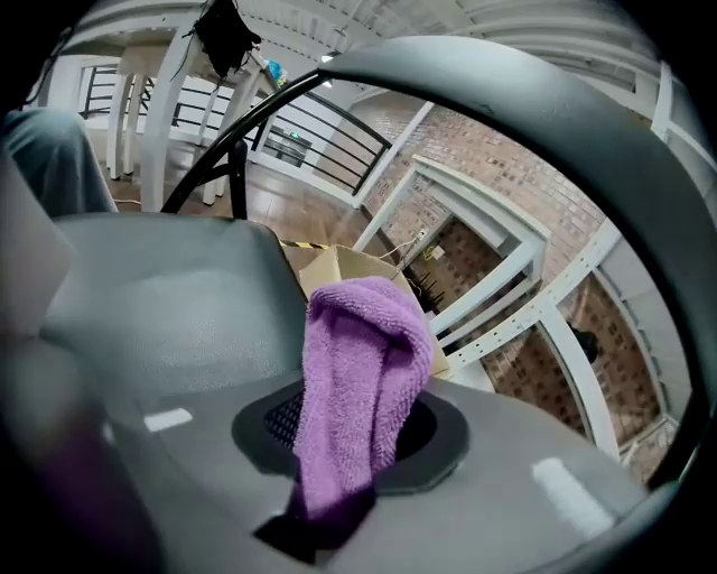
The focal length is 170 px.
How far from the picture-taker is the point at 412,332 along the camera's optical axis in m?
0.062

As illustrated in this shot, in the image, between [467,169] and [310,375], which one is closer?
[310,375]

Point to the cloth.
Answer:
(359,371)

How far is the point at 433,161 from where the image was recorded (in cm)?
68.6

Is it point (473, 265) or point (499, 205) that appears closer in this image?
point (499, 205)

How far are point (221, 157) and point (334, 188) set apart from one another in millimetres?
2292

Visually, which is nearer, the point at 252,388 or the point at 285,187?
the point at 252,388

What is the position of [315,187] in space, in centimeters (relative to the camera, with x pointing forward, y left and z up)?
(195.9, 51.2, 122.0)

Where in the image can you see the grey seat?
[169,304]

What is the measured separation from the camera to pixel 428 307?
3.955 ft

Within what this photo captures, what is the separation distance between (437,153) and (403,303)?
2016 mm

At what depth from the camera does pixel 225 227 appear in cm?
17.1

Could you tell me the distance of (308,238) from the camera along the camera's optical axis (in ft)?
3.455

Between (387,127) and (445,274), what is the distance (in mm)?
2717

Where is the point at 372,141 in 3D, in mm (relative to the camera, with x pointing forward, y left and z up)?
(1799, -217, 1824)

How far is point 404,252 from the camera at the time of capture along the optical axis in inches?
58.24

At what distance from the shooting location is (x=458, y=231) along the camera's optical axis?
1119mm

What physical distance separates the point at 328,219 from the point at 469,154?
1.388m

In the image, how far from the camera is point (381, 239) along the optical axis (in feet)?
6.030
